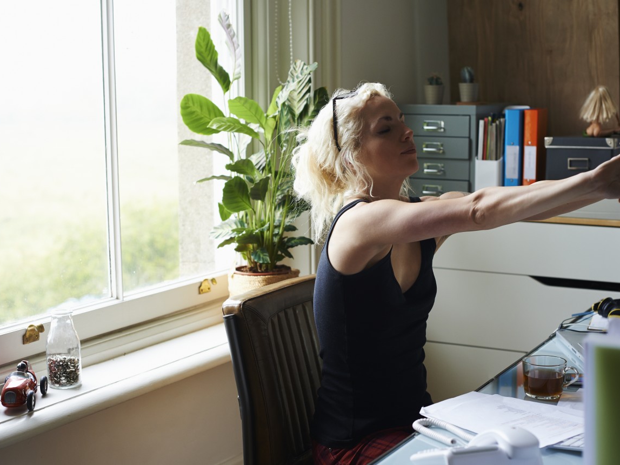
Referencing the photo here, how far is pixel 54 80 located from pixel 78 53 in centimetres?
11

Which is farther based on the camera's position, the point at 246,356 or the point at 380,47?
the point at 380,47

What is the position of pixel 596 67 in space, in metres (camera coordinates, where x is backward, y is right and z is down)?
(-2.83, 1.12, -0.65)

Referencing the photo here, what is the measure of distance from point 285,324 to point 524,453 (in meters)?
0.71

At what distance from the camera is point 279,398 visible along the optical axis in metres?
1.42

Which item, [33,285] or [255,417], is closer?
[255,417]

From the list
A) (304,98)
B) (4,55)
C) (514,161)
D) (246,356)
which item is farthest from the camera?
(514,161)

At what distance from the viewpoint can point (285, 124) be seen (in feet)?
7.36

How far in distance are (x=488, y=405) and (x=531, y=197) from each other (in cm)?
36

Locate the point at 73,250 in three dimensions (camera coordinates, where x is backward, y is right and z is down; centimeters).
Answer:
(-202, -67, 5)

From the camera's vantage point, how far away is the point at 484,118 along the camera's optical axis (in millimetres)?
2754

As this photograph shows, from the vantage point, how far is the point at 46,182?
6.38 feet

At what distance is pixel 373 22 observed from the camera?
2875 millimetres

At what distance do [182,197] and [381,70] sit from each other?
106 cm

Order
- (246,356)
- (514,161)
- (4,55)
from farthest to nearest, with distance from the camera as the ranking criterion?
1. (514,161)
2. (4,55)
3. (246,356)

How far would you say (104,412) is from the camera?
1864mm

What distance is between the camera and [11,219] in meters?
1.86

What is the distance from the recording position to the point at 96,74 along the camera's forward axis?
2.06 metres

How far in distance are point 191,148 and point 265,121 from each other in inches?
12.3

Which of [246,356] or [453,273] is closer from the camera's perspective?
[246,356]

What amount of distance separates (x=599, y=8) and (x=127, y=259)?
202cm

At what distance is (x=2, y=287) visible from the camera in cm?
184

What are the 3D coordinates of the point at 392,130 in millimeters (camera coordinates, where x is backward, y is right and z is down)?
(-1596, 184, -227)
